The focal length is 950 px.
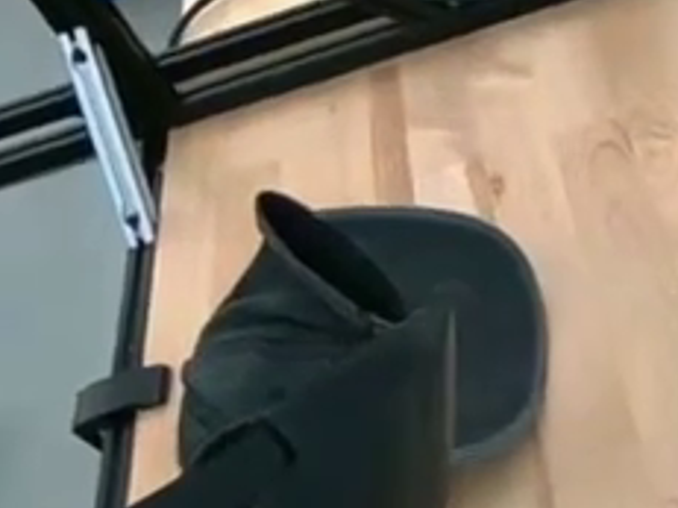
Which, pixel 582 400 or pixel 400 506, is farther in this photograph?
pixel 582 400

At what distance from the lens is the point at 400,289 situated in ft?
1.77

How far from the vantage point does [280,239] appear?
0.54 meters

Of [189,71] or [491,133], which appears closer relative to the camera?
[491,133]

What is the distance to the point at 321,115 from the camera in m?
0.70

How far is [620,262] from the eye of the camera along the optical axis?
51.9 cm

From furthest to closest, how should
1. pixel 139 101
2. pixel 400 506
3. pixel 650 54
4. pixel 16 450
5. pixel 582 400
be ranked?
pixel 16 450 → pixel 139 101 → pixel 650 54 → pixel 582 400 → pixel 400 506

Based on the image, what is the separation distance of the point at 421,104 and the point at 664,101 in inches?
6.76

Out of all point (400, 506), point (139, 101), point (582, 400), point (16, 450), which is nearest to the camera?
point (400, 506)

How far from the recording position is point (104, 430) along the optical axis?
0.59 meters

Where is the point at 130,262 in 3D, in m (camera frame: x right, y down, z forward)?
(-0.136, 0.004, 0.679)

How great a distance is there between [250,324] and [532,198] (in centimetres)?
18.2

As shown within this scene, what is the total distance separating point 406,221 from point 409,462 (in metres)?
0.47

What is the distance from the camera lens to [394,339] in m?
0.09

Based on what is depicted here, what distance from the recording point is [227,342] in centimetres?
56.1

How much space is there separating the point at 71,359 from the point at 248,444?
1.88 metres

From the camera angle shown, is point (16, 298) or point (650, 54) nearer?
point (650, 54)

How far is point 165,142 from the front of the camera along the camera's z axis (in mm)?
745

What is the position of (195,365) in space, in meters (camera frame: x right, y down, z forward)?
(-0.078, 0.062, 0.570)

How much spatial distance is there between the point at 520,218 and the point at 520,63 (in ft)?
0.46

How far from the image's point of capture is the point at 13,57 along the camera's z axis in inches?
101.75

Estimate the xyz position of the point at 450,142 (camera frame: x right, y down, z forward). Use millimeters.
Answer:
(76, -75, 629)

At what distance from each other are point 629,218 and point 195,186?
0.32 metres
